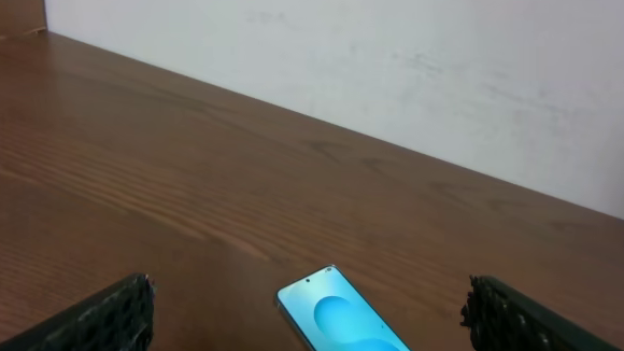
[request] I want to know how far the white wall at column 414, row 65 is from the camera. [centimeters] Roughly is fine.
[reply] ~55 cm
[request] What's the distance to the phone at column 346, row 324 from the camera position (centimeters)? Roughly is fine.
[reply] ~28 cm
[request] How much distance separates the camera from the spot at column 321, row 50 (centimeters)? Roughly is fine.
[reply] ~56 cm
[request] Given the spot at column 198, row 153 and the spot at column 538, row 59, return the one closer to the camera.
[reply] the spot at column 198, row 153
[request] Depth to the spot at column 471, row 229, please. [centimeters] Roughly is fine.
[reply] ~46 cm
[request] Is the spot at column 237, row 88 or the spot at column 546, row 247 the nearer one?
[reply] the spot at column 546, row 247
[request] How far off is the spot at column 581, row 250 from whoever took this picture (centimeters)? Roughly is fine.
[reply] ~50 cm
